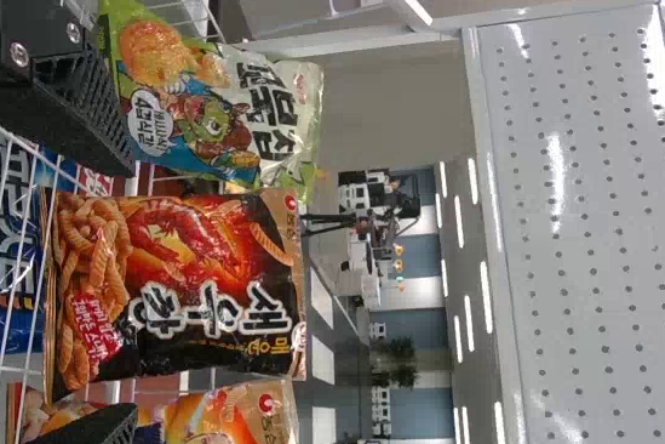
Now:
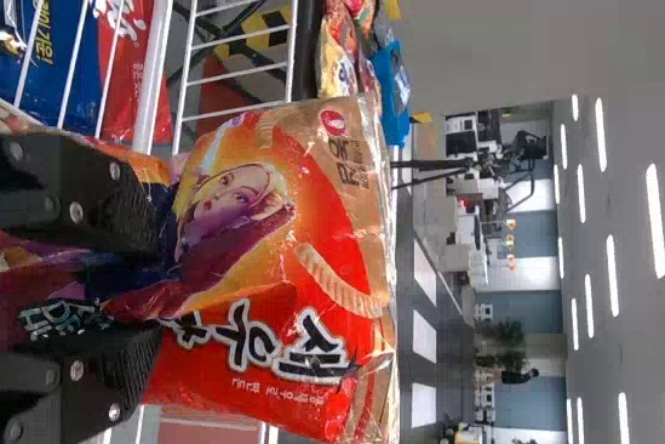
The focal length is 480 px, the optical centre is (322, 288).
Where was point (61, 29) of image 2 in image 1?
hidden
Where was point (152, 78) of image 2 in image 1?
hidden
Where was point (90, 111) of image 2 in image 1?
hidden
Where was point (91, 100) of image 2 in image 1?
hidden
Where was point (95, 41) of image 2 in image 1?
hidden
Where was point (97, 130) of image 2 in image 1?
hidden
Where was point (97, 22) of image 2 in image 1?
hidden
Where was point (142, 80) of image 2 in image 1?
hidden
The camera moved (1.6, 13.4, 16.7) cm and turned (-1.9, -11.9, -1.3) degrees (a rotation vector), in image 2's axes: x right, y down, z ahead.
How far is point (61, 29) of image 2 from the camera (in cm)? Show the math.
Same point in image 1: hidden, so can't triangulate
Estimated depth ≈ 28.1 cm
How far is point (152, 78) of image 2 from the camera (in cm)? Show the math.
Same point in image 1: hidden, so can't triangulate
Estimated depth ≈ 31.0 cm
